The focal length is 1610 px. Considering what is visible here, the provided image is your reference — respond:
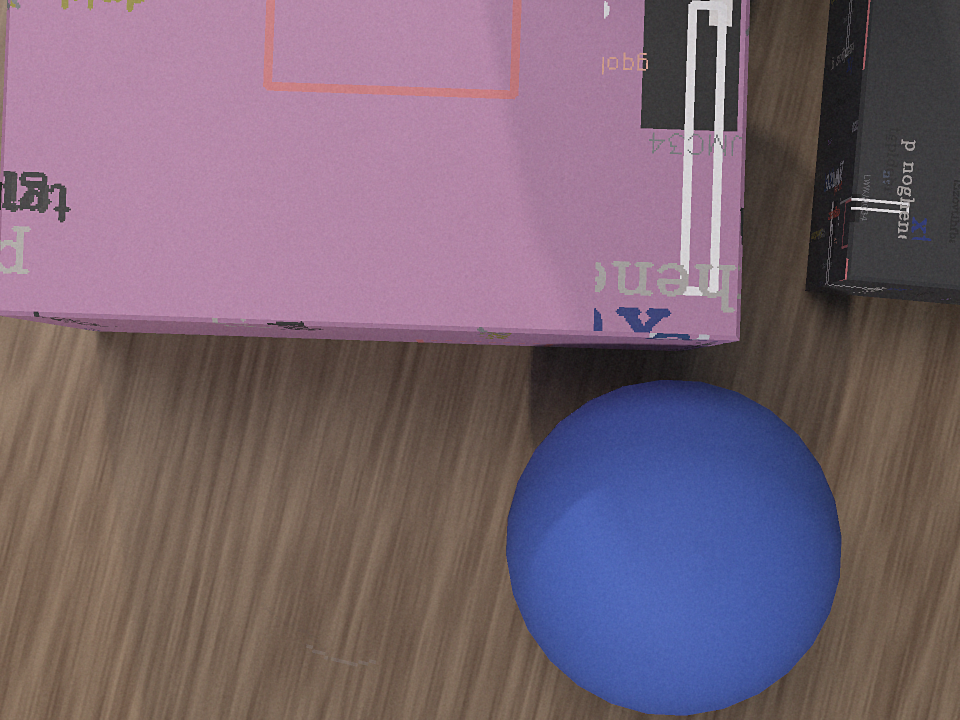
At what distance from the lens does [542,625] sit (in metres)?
0.308

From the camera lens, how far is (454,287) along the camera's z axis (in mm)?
280

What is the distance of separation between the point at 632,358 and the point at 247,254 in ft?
0.356

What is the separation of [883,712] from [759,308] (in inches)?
3.68

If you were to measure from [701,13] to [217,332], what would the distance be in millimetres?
121

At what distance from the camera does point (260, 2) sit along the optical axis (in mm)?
281

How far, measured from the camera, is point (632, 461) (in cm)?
29.7

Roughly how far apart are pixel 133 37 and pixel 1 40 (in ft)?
0.296

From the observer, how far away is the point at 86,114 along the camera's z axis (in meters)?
0.280

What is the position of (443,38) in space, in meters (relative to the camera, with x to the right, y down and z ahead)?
(-0.006, -0.056, 0.281)

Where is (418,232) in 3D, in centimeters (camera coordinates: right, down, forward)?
(-1.1, -2.2, 28.0)

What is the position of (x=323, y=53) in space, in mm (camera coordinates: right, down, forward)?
(-27, -54, 281)

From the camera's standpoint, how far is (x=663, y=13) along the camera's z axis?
282 mm

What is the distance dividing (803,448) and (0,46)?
195 millimetres

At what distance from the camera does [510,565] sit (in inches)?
12.47

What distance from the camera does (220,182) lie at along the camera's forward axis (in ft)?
0.920

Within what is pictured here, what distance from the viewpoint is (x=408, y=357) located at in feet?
1.170

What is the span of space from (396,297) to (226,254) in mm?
31

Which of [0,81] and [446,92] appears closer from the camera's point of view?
[446,92]

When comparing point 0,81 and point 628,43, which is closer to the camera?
point 628,43
